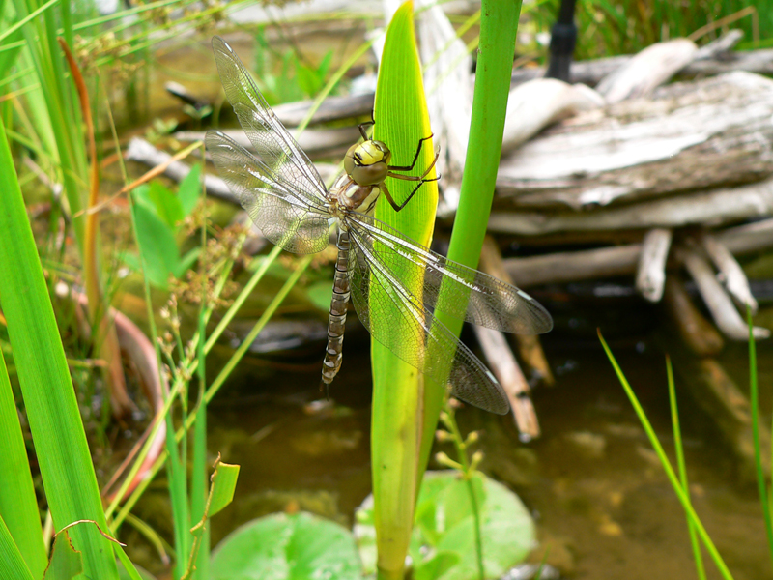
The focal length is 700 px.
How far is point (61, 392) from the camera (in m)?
0.115
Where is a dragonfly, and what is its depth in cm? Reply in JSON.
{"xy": [365, 247], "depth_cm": 15.7}
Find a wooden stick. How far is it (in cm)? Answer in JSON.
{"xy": [524, 340], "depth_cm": 29.7}
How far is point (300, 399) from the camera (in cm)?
30.7
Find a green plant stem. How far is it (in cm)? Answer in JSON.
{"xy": [215, 386], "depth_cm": 19.2}
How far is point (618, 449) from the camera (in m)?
0.283
